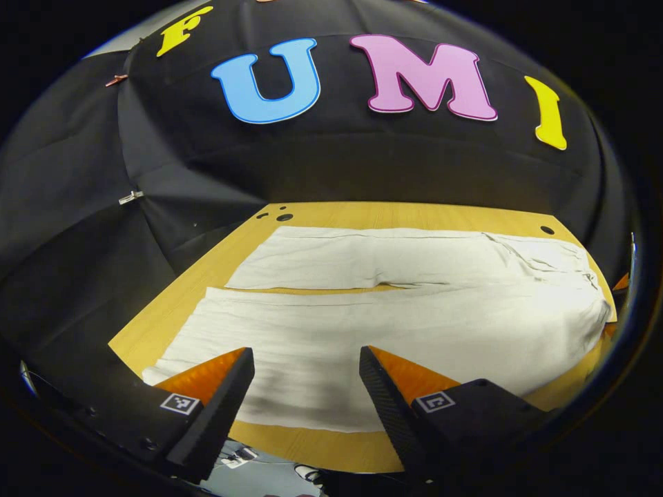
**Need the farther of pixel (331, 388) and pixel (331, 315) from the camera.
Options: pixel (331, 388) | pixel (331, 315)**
pixel (331, 315)

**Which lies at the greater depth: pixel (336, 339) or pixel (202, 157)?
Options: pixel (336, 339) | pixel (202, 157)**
pixel (202, 157)

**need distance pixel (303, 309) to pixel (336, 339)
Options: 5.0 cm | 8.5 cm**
8.5 cm

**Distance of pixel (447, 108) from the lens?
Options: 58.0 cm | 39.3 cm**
39.3 cm

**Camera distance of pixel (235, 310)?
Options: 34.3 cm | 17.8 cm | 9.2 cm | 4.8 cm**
34.3 cm

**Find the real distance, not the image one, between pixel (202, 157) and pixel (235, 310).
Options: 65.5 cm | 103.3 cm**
65.5 cm

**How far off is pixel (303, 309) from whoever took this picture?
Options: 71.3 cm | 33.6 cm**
33.6 cm

